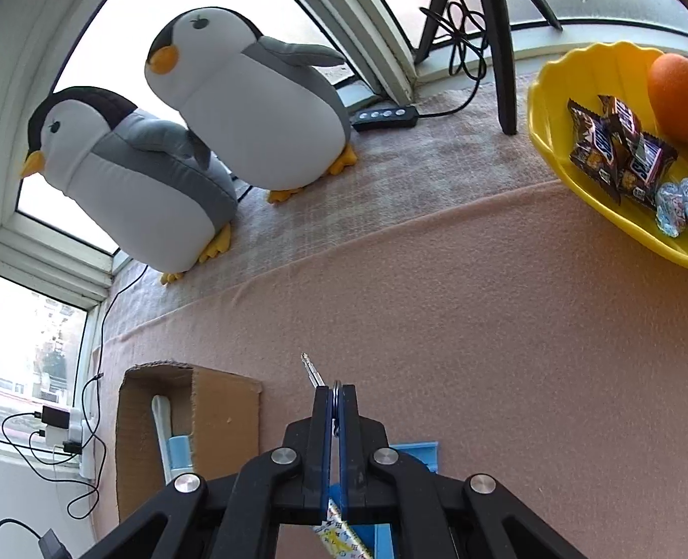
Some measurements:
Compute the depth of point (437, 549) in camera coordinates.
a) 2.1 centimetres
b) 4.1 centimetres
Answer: b
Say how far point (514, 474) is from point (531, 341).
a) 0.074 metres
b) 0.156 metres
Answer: a
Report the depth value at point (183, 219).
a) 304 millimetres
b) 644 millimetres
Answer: a
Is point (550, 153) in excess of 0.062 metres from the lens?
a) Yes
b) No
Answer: a
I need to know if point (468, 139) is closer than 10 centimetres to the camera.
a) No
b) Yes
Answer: a
